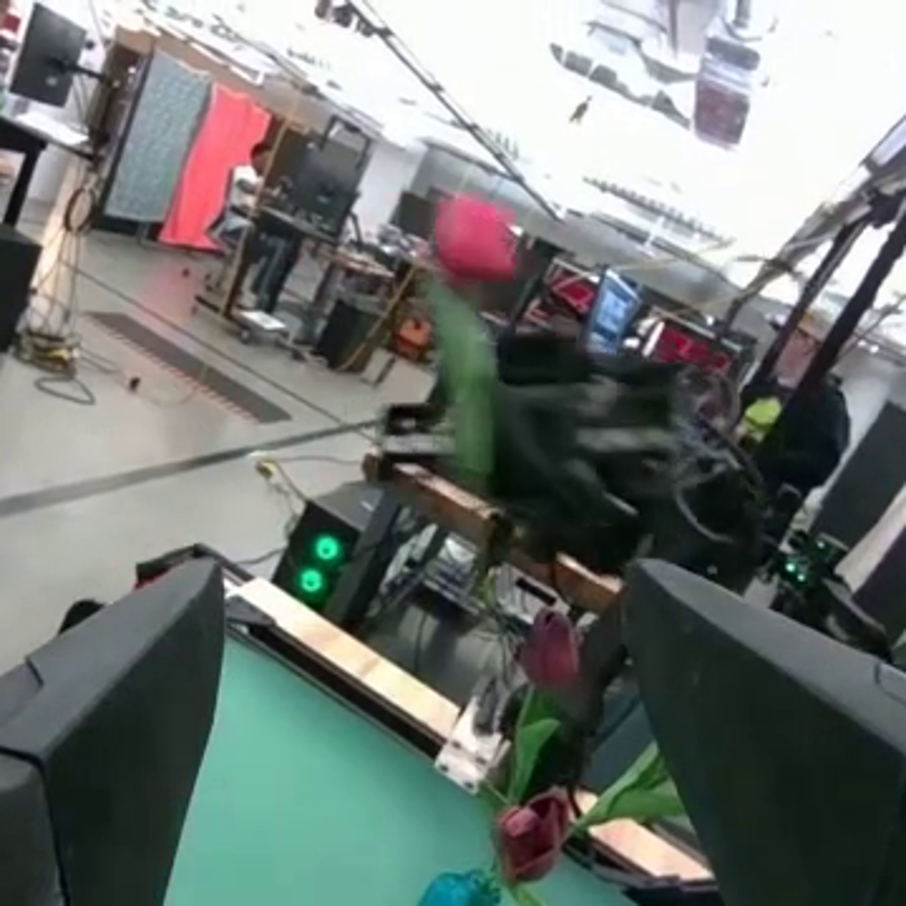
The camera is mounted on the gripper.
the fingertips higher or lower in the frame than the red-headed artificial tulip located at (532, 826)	Higher.
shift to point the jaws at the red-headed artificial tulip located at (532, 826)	Right by 2.8 inches, then down by 9.5 inches.
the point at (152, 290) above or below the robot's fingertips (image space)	Above.
